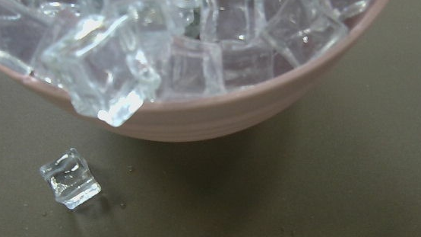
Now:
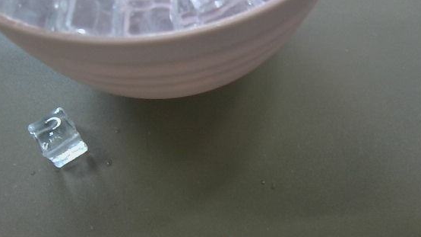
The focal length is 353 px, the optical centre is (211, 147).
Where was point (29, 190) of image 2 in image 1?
[40, 234]
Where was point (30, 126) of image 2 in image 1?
[42, 169]
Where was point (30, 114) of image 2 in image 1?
[40, 150]
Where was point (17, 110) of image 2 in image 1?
[27, 146]
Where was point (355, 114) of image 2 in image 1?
[377, 155]
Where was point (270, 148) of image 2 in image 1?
[290, 191]
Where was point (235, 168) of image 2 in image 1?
[253, 212]
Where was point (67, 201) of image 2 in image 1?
out of view
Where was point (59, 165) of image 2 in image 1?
[72, 207]
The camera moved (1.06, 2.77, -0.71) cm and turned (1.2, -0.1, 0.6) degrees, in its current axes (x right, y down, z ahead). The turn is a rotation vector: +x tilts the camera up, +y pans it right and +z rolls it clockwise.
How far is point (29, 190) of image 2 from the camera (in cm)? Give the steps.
In image 1: (40, 234)
Lens distortion: small
Without the rotation = (40, 234) rotated by (-1.2, 0.1, -0.6) degrees = (41, 244)
Shift in y = 244 - 190 = 54 px
Pixels from centre = 244 - 147 = 97 px
Depth = (focal length * move down - pixels from centre * move ahead) / shift = (353 * 2.77 - 97 * (-0.71)) / 54 = (977.81 - (-68.87)) / 54 = 1046.68 / 54 = 19.4 cm
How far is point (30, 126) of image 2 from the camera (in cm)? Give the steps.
In image 1: (42, 169)
Lens distortion: small
Without the rotation = (42, 169) rotated by (-1.2, 0.1, -0.6) degrees = (43, 178)
Shift in y = 178 - 126 = 52 px
Pixels from centre = 178 - 147 = 31 px
Depth = (focal length * move down - pixels from centre * move ahead) / shift = (353 * 2.77 - 31 * (-0.71)) / 52 = (977.81 - (-22.01)) / 52 = 999.82 / 52 = 19.2 cm
